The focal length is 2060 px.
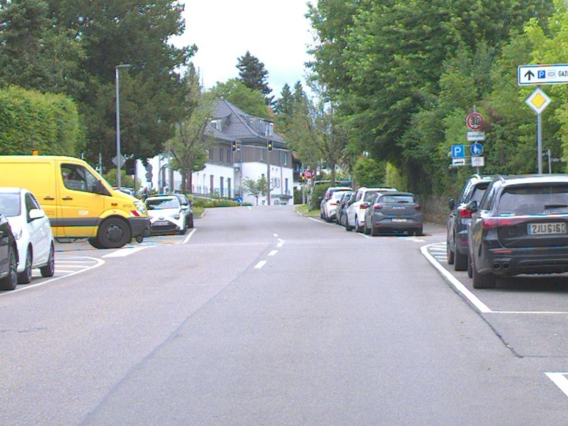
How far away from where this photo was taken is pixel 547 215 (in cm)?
2637

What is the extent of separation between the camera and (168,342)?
18127 mm

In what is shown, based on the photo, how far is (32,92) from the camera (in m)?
65.2

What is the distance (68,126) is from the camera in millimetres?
66531

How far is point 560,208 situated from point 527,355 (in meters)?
9.52

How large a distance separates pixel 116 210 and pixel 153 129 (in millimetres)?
29532

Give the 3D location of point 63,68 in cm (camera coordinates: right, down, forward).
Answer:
(-815, -529, 7662)

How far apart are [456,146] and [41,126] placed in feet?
61.6

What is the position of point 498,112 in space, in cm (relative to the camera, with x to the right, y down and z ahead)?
(721, -335, 6910)

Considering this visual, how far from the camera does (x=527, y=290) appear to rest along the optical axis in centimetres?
2698

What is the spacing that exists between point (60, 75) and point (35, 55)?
1.18 m

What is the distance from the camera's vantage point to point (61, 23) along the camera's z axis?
3014 inches

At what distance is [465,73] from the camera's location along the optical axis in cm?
7687

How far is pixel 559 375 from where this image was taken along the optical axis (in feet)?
50.4

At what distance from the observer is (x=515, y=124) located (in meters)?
68.6

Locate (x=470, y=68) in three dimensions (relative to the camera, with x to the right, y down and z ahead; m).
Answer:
(7.06, -5.46, 78.01)
